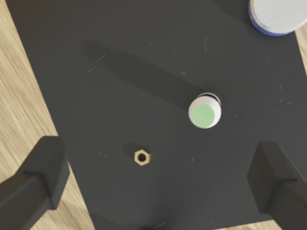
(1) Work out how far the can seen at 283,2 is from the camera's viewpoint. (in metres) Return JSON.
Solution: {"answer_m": 0.353}
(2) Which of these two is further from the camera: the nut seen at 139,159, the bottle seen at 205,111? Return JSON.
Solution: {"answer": "nut"}
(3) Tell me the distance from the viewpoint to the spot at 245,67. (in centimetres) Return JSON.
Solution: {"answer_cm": 41.0}
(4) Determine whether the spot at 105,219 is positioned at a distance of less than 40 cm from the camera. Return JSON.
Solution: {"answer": false}
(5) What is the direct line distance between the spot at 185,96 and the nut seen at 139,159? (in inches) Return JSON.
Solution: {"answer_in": 5.5}
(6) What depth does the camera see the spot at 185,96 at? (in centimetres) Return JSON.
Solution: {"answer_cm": 44.0}
